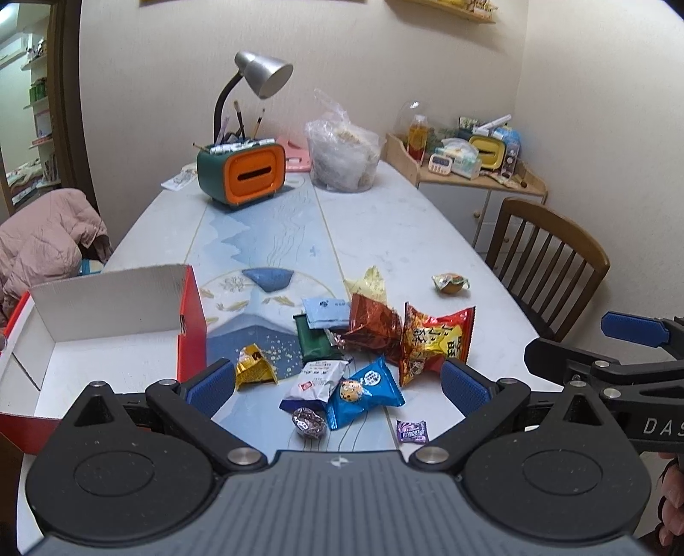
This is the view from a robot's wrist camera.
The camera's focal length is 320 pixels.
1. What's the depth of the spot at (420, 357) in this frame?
The camera is 361 millimetres from the spot at (420, 357).
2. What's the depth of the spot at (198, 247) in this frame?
The camera is 592 millimetres from the spot at (198, 247).
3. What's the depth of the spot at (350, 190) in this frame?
The camera is 855 millimetres from the spot at (350, 190).
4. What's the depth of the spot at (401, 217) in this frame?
The camera is 762 millimetres from the spot at (401, 217).
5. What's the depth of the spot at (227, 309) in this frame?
The camera is 464 millimetres from the spot at (227, 309).
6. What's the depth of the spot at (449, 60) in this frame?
The camera is 983 millimetres from the spot at (449, 60).
